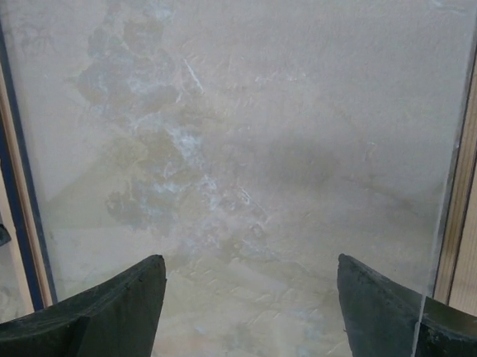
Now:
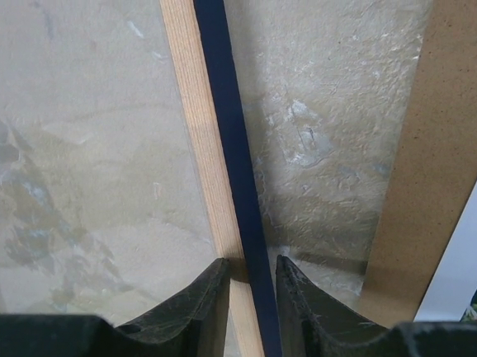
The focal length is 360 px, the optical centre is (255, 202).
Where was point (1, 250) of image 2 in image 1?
[99, 204]
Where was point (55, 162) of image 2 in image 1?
[231, 108]
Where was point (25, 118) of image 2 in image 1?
[207, 56]
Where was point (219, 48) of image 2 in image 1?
out of view
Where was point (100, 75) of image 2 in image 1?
[343, 18]
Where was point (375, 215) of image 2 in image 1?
out of view
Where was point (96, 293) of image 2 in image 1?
[222, 261]
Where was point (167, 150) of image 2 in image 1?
[404, 108]
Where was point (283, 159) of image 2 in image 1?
out of view
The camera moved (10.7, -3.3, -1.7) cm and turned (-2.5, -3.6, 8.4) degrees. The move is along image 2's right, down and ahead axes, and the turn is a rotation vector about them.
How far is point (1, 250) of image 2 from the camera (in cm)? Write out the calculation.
Same point in image 1: (99, 204)
Lens distortion: small
Without the rotation = (99, 204) rotated by (2.5, 3.6, -8.4) degrees = (126, 209)
Shift in x = 126 - 1 = 125 px
Pixels from centre = 126 - 255 = -129 px
Depth = (focal length · move right - pixels from centre · move ahead) / shift = (360 · 10.7 - (-129) · (-1.7)) / 125 = (3852 - 219.3) / 125 = 3632.7 / 125 = 29.1 cm
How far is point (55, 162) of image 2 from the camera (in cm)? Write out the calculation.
Same point in image 1: (231, 108)
Lens distortion: small
Without the rotation = (231, 108) rotated by (2.5, 3.6, -8.4) degrees = (239, 94)
Shift in x = 239 - 55 = 184 px
Pixels from centre = 239 - 255 = -16 px
Depth = (focal length · move right - pixels from centre · move ahead) / shift = (360 · 10.7 - (-16) · (-1.7)) / 184 = (3852 - 27.2) / 184 = 3824.8 / 184 = 20.8 cm
